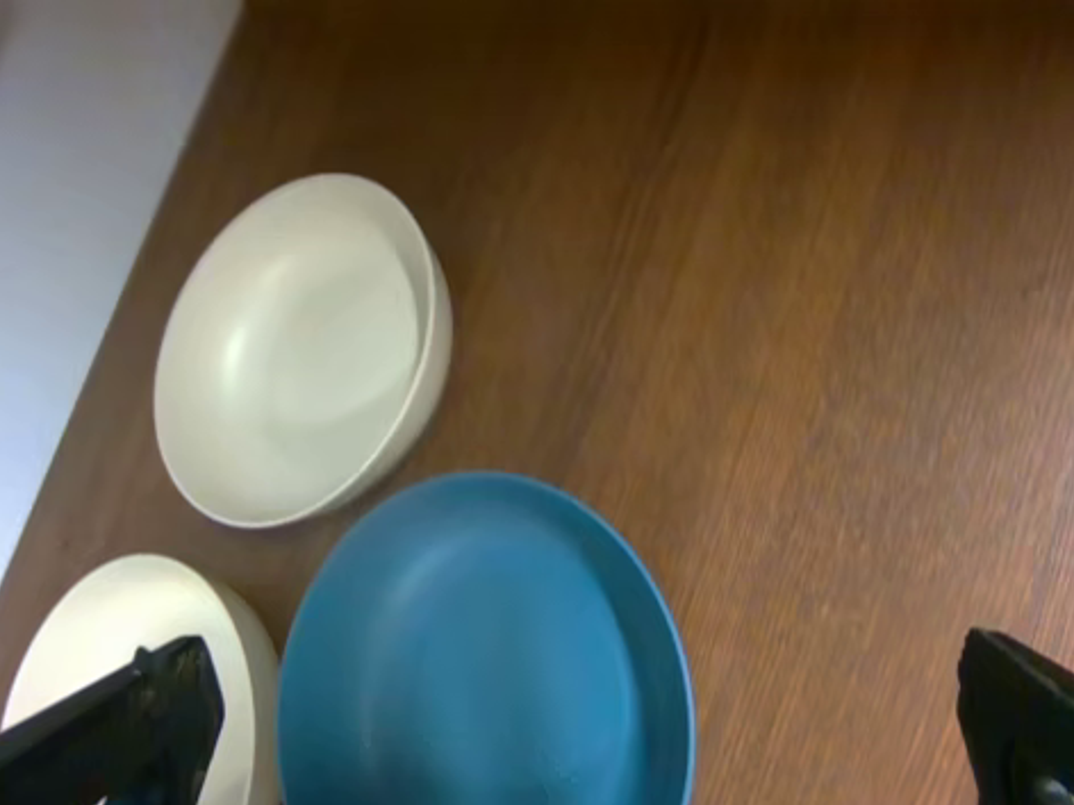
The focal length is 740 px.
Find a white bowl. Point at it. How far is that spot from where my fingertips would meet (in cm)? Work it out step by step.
Where the fingertips would meet: at (569, 677), depth ≈ 9.5 cm
White bowl: at (308, 337), depth ≈ 46.4 cm
Forward = object depth - fingertip depth = 46.4 - 9.5 = 36.9 cm
Right of the fingertips ≈ -16.5 cm
Down from the fingertips ≈ -7.8 cm
Total distance = sqrt(forward^2 + right^2 + down^2) = sqrt(36.9^2 + (-16.5)^2 + (-7.8)^2) = 41.2 cm
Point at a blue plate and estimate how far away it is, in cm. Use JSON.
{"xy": [490, 696], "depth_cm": 34.7}
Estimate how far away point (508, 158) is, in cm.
43.2
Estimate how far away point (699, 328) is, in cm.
35.5
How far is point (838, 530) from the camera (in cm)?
30.6
